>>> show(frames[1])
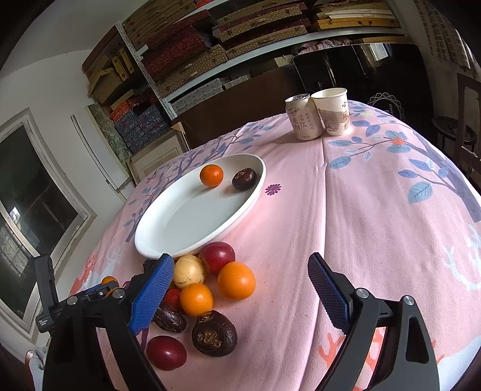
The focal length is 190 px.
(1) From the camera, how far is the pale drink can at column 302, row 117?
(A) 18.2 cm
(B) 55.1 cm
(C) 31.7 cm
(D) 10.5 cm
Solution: C
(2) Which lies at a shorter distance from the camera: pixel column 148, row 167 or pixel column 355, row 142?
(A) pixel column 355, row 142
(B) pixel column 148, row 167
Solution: A
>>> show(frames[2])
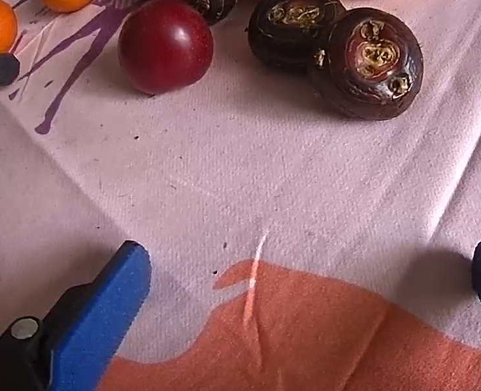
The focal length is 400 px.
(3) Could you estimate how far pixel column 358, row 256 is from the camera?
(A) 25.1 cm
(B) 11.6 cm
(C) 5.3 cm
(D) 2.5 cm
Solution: B
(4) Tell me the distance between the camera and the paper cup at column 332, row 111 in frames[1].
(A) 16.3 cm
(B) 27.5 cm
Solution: B
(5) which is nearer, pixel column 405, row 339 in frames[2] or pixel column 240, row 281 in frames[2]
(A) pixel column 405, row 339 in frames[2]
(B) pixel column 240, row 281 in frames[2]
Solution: A
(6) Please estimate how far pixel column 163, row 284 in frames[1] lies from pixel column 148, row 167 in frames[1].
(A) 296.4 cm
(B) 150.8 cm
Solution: B
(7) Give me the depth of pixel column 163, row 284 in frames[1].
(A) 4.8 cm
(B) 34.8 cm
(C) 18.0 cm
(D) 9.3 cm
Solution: D
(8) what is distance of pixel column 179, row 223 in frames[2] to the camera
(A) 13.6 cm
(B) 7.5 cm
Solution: A
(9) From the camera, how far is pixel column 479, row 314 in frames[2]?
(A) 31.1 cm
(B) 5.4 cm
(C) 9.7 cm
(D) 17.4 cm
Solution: C
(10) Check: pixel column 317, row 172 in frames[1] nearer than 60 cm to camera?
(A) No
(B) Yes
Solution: B
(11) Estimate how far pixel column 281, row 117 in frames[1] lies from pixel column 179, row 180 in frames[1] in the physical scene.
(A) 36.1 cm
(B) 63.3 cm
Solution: A
